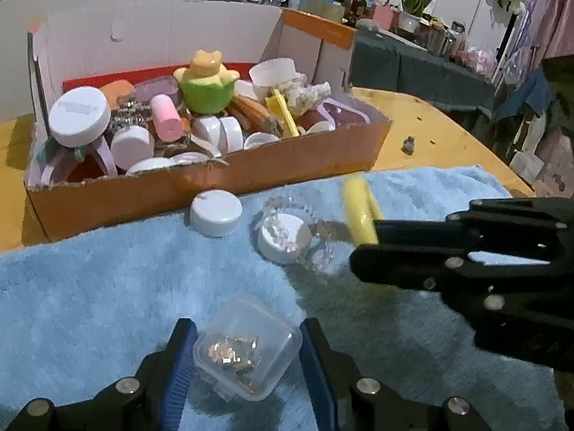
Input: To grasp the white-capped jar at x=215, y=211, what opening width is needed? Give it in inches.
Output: 1.2
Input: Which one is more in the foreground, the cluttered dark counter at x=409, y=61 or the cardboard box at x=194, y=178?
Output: cardboard box
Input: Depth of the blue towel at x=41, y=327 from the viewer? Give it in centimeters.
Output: 13.2
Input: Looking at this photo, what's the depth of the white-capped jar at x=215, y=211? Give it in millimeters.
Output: 184
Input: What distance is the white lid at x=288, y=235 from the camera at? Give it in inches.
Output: 7.0
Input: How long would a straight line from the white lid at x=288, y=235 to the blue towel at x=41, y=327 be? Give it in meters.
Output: 0.145
